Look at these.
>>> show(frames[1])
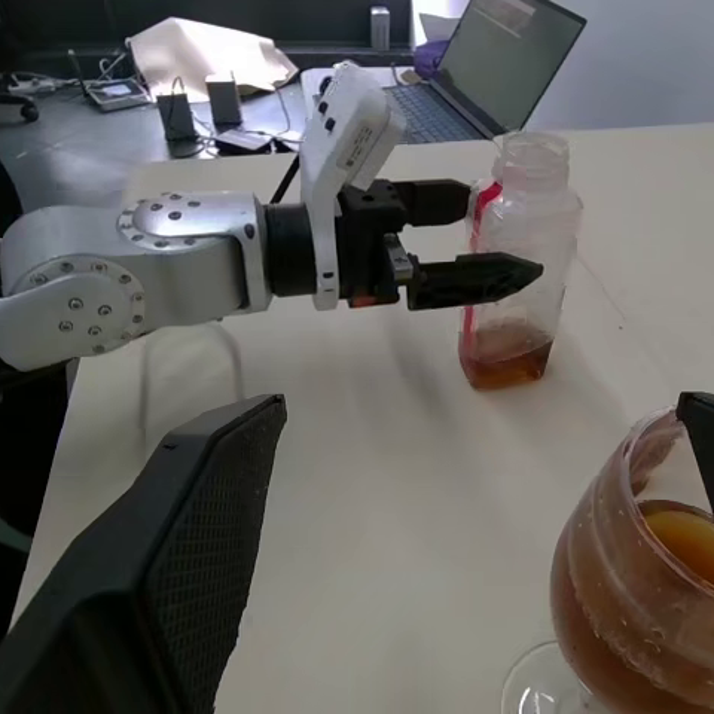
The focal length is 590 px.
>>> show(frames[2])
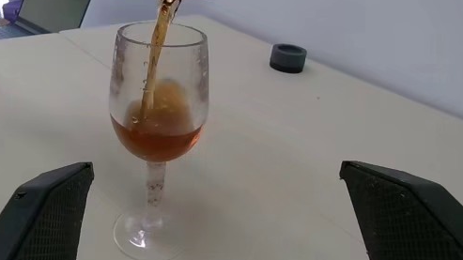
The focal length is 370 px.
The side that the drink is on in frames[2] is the left.
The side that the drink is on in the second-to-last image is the right.
